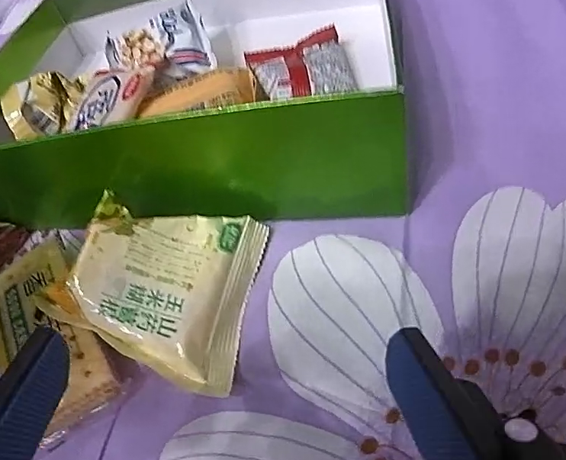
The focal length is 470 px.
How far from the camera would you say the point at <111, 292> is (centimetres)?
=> Roughly 18.1 centimetres
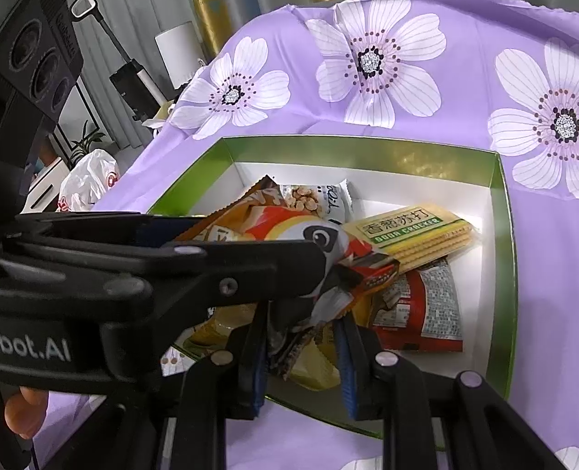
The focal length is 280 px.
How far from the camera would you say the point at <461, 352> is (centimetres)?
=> Roughly 14.6 centimetres
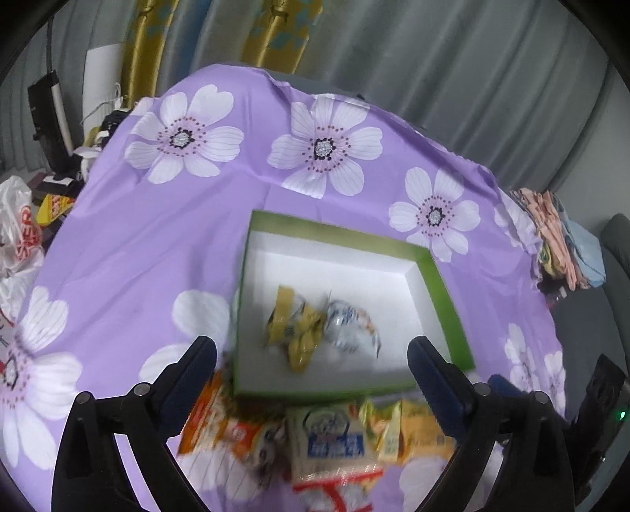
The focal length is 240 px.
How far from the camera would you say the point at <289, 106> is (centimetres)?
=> Roughly 37.7 centimetres
